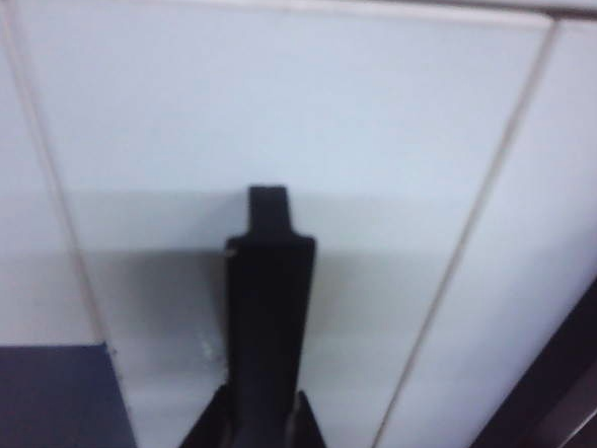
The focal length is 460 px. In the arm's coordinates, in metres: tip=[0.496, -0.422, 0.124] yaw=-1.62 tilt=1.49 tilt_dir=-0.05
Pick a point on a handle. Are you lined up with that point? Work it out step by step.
Handle: pixel (268, 309)
Going straight down, the gripper lands at: (254, 402)
Offset right in the picture ≈ 0.002 m
Offset up in the picture ≈ 0.001 m
Picture right, in the arm's axes = (cos(yaw), sin(yaw)) = (cos(-1.62), sin(-1.62)) = (-0.049, -0.999)
Picture up, in the arm's axes = (-sin(yaw), cos(yaw)) = (0.999, -0.049)
Move = offset right × picture right + offset up × picture up = 0.002 × (-0.049, -0.999) + 0.001 × (0.999, -0.049) = (0.001, -0.002) m
Goal = tip + move = (0.496, -0.422) + (0.001, -0.002) = (0.497, -0.424) m
Length of the move = √(0.001² + (-0.002)²) = 0.002 m
Lined up (within 0.02 m)? 0.002 < 0.02, so yes
